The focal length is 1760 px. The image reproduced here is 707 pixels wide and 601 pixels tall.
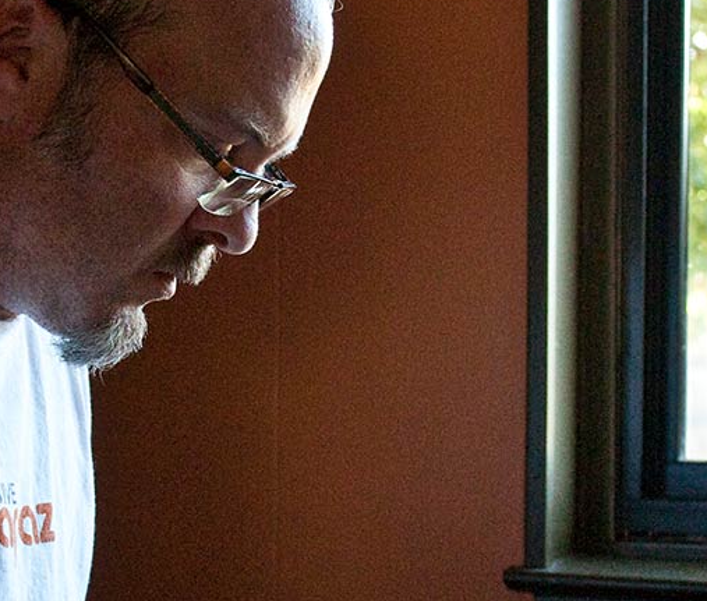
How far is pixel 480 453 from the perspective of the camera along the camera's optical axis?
1.92 metres

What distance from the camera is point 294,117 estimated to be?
1.39 m

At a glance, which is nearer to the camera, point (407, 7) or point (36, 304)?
point (36, 304)

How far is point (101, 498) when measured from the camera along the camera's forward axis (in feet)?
6.84

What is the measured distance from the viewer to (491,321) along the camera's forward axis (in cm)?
192

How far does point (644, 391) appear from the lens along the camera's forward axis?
80.2 inches

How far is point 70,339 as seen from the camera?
1.44 meters

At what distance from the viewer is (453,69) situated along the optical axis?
6.39 feet

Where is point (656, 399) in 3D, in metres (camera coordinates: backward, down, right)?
(-2.03, 0.11, 0.34)

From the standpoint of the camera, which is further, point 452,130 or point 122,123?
point 452,130

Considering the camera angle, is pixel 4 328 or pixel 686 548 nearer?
pixel 4 328

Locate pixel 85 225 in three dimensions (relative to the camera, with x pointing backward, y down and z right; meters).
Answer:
(-1.36, -0.06, -0.21)

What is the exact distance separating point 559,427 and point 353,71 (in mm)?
454

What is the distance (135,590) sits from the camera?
2.07 metres

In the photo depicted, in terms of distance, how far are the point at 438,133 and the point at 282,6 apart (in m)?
0.61

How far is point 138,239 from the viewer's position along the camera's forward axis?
1.37 m

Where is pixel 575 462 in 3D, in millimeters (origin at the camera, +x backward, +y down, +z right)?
(-2001, 183, 249)

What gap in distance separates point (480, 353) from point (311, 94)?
576 millimetres

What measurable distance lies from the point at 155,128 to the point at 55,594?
0.40 metres

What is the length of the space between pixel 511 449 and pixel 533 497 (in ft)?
0.20

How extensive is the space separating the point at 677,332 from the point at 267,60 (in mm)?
843
